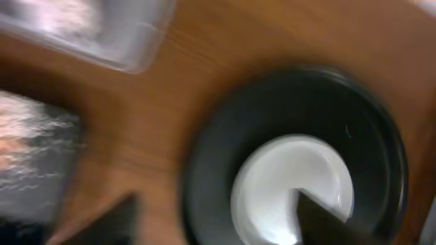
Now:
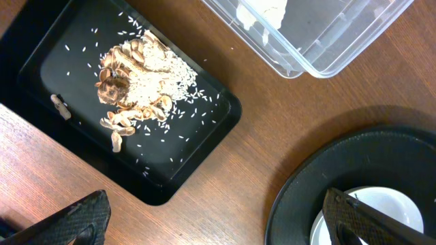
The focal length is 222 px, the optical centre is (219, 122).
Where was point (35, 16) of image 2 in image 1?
out of view
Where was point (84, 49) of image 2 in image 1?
out of view
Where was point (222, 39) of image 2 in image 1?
[48, 57]
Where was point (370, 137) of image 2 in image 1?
[253, 95]
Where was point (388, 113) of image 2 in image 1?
[261, 65]
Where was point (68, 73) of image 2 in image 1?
out of view
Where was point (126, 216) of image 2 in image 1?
out of view
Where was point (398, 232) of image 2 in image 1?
on the gripper
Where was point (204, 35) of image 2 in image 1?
[25, 61]
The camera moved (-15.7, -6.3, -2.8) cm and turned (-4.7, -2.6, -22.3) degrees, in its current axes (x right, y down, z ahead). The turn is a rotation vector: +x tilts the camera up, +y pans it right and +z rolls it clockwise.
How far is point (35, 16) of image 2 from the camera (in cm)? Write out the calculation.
Match in image 1: out of view, so can't triangulate
Depth by eye ~ 26.1 cm
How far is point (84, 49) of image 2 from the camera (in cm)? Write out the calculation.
Match in image 1: out of view, so can't triangulate
Depth by eye ~ 28.9 cm
